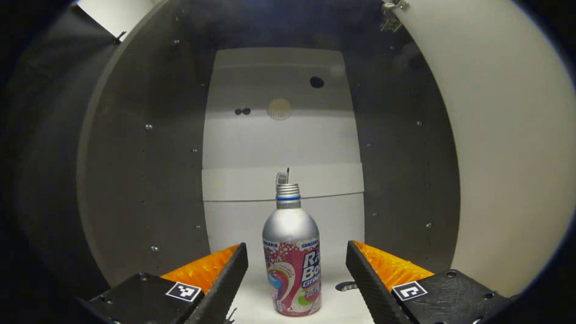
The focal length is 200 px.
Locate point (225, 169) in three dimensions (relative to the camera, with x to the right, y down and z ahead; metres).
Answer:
(-0.126, 0.017, 0.378)

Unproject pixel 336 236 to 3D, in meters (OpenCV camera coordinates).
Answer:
(0.101, 0.183, 0.384)

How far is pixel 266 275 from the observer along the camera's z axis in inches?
12.27

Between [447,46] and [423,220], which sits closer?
[447,46]

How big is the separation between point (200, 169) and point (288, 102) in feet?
0.812

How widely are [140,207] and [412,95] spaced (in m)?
0.376

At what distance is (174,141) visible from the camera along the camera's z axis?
26.1 cm

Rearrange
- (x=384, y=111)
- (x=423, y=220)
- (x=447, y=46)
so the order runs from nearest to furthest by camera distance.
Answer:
1. (x=447, y=46)
2. (x=423, y=220)
3. (x=384, y=111)

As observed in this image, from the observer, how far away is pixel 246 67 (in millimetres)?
413

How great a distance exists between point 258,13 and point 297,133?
1.003ft

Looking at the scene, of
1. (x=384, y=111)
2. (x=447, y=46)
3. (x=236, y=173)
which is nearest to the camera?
(x=447, y=46)

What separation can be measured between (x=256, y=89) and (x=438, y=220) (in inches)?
17.20

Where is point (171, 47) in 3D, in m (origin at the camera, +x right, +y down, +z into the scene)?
(-0.173, -0.185, 0.200)

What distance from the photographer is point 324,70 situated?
0.437 meters

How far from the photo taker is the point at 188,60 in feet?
0.879

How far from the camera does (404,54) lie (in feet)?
0.698

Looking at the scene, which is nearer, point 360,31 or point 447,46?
point 447,46

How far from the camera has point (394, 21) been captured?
20.1 cm

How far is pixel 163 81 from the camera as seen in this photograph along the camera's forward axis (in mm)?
204

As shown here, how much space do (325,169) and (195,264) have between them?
1.070ft

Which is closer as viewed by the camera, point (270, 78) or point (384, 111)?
point (384, 111)

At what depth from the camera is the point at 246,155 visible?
1.268 ft

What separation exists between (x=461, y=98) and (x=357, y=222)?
34.3 cm
